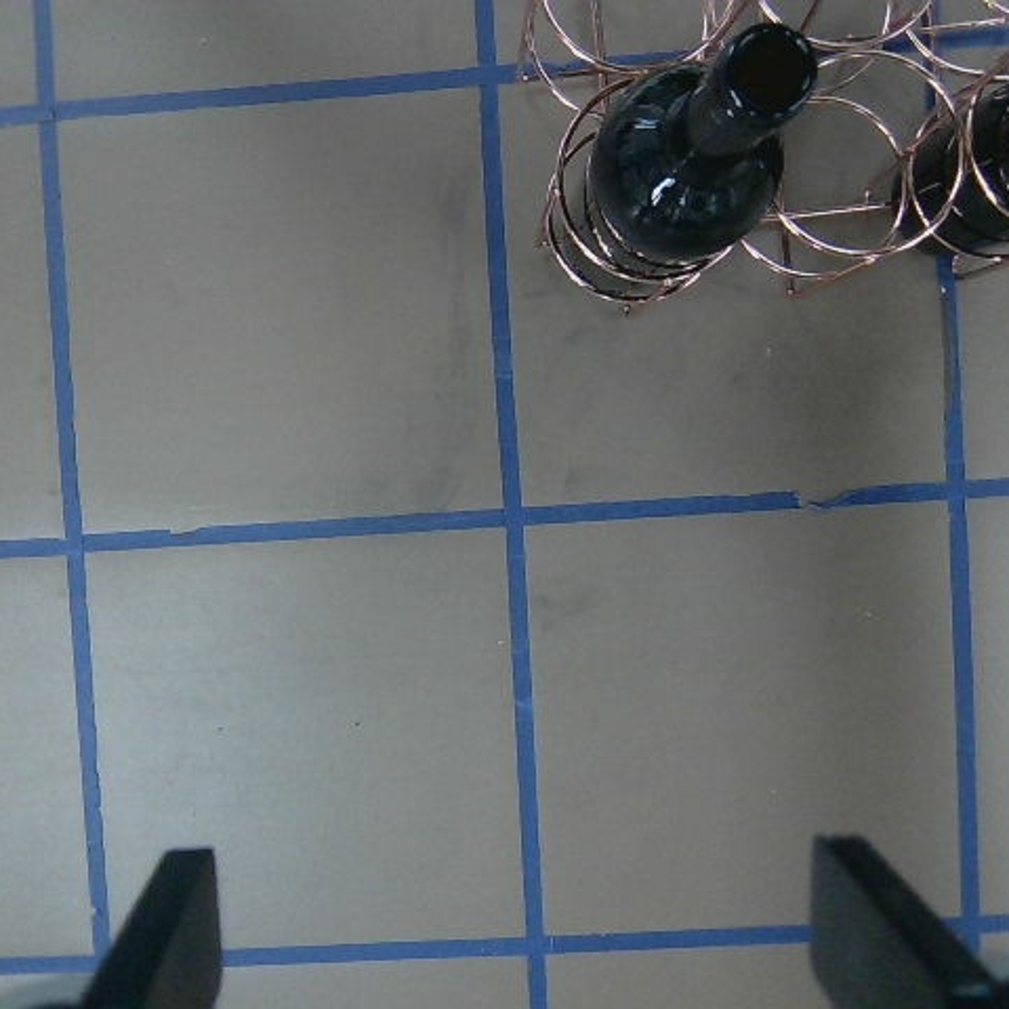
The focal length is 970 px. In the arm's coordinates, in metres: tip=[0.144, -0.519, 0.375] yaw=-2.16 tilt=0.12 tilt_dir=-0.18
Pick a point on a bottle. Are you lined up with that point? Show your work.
Bottle: at (686, 158)
Where the gripper would land: (494, 622)
Error right in the image ≈ 0.069 m
Error up in the image ≈ 0.181 m
Image right, in the arm's axes = (cos(yaw), sin(yaw)) = (cos(-2.16), sin(-2.16)) = (-0.556, -0.831)
Image up, in the arm's axes = (-sin(yaw), cos(yaw)) = (0.831, -0.556)
Move = error right · image right + error up · image up = 0.069 · (-0.556, -0.831) + 0.181 · (0.831, -0.556) = (0.112, -0.158) m
Target = tip + move = (0.144, -0.519) + (0.112, -0.158) = (0.256, -0.677) m
Length of the move = √(0.112² + (-0.158)²) = 0.194 m
Lined up (within 0.02 m)? 0.194 ≥ 0.02, so no
